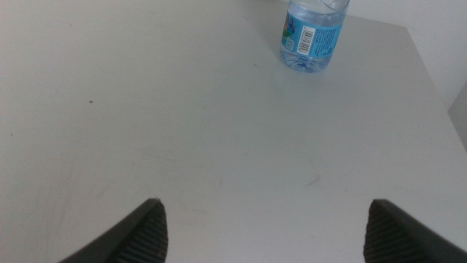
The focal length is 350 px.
Relative to where the hand is now, is the bottle left or right?
right

How much farther forward along the gripper's pointing direction is the bottle than the fingertips? Measure in mm. No need to be exact. Leave out the unit.
298

Estimate the vertical offset, in the gripper's frame, from the end-effector axis to the bottle. Measure in mm. No need to be exact. Leave out the unit. Use signs: + is down.
-63

